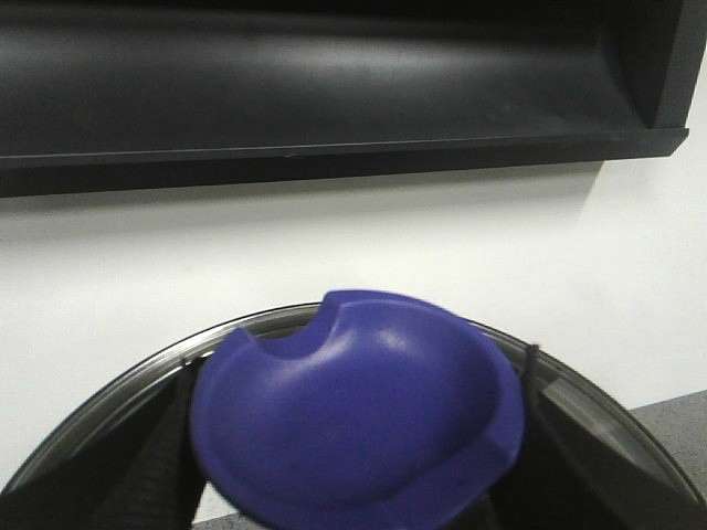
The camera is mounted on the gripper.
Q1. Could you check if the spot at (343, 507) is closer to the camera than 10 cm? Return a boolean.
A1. True

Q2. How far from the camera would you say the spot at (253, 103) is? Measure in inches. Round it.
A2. 13 in

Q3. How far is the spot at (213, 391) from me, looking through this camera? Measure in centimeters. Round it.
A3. 9 cm

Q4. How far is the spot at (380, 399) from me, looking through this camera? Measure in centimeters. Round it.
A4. 10 cm

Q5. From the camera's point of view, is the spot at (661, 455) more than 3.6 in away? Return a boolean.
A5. True

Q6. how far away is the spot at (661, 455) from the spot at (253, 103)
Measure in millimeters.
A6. 286 mm

